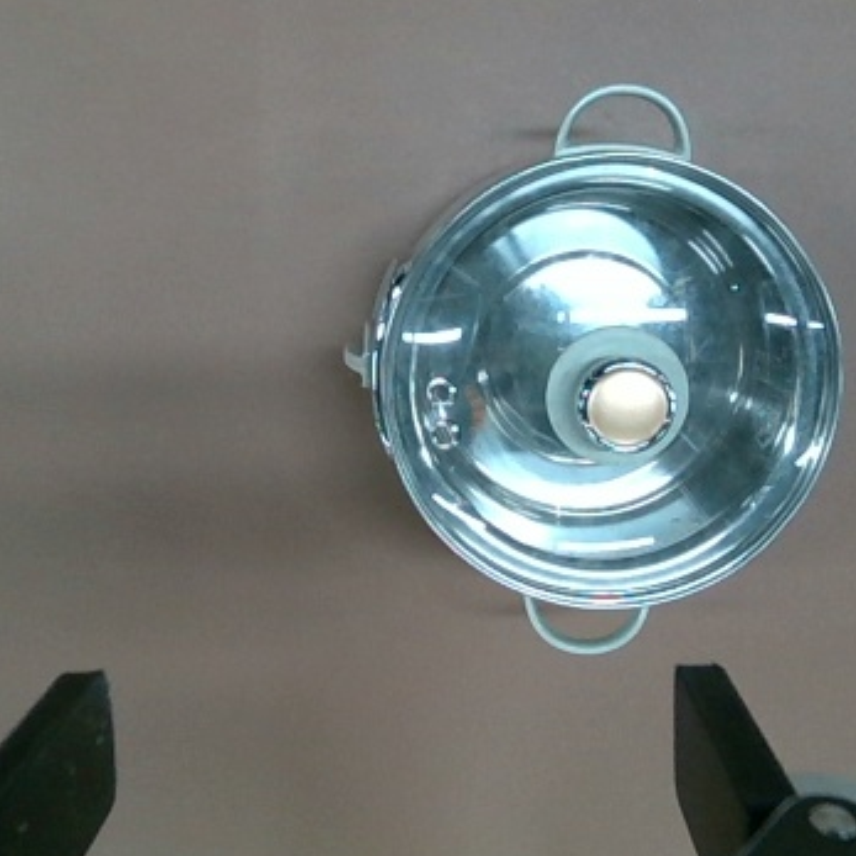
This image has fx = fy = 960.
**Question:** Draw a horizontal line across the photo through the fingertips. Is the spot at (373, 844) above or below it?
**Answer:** below

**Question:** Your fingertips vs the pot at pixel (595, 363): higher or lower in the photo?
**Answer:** lower

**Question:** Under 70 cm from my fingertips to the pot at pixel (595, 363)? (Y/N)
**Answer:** Y

